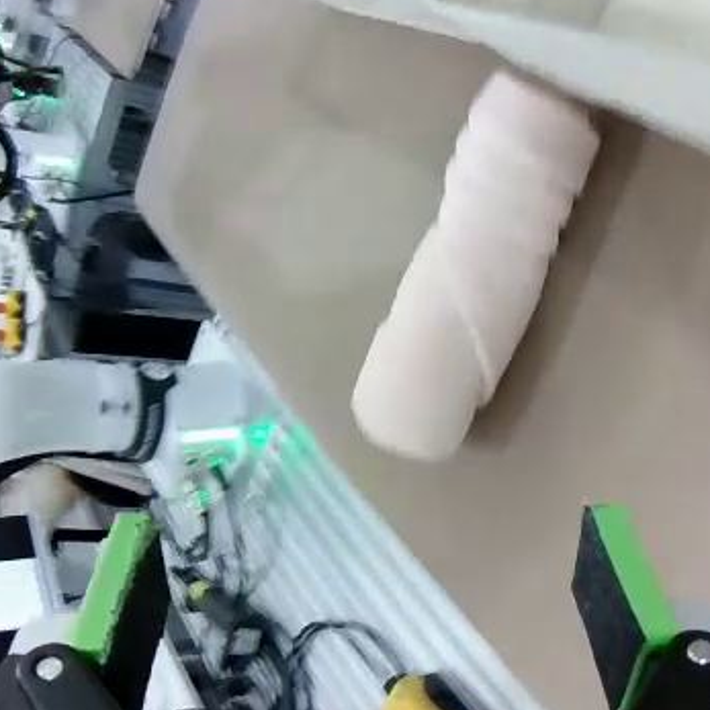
Any idea how wide the pink towel @ column 473, row 267 is? Answer: Around 7.1 cm
Check the length of the pink towel @ column 473, row 267. Answer: Around 20.9 cm
